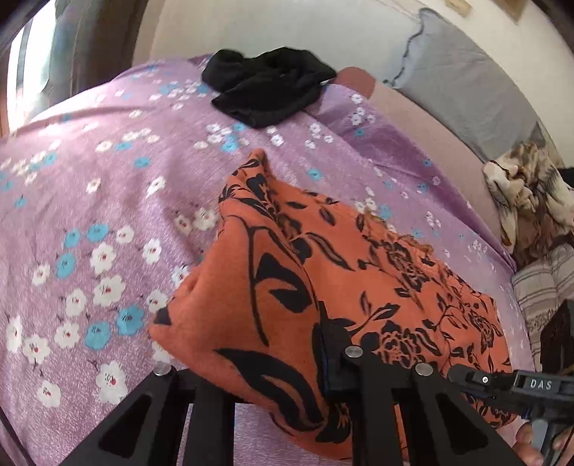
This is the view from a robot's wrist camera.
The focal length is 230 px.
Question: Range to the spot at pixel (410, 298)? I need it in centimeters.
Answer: 18.4 cm from the camera.

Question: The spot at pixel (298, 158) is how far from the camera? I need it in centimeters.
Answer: Estimated at 35.0 cm.

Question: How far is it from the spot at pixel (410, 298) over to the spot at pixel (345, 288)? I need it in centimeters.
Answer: approx 7.7 cm

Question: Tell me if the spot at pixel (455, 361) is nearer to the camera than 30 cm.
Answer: Yes

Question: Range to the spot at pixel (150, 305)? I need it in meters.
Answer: About 0.121 m from the camera.

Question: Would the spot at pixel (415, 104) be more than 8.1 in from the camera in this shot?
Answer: Yes

